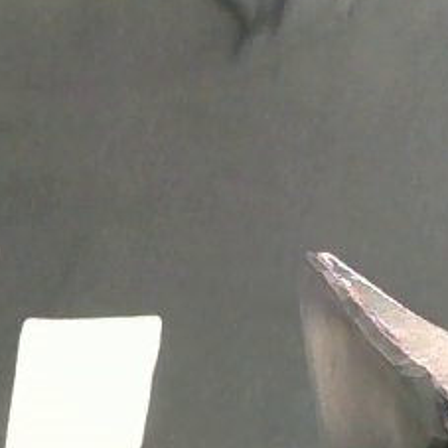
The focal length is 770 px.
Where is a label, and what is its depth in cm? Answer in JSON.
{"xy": [83, 393], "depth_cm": 26.4}
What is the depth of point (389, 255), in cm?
30.7
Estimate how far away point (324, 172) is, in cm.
28.6
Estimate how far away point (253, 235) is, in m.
0.28
